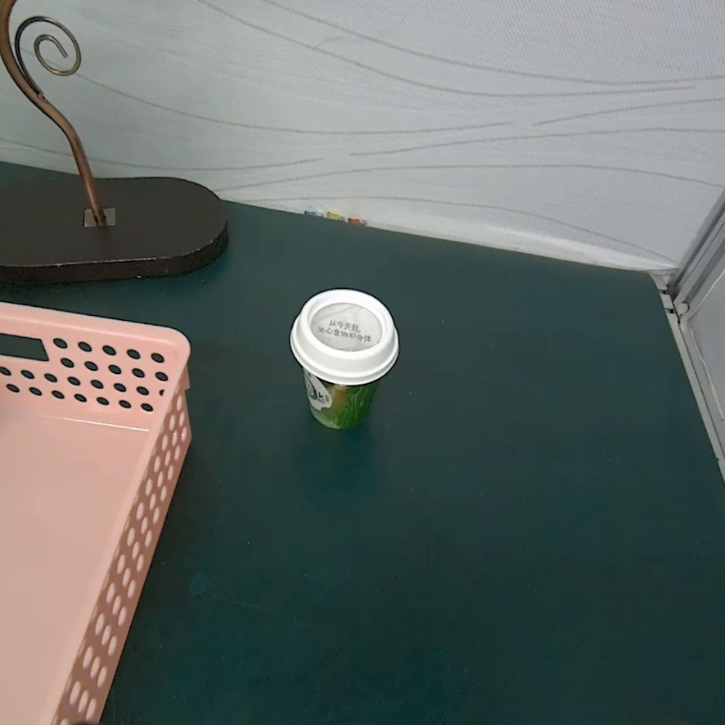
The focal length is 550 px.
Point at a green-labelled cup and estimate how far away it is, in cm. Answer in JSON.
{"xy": [343, 331], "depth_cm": 37.9}
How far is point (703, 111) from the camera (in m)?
0.489
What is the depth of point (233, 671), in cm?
31.3
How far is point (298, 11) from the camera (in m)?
0.463
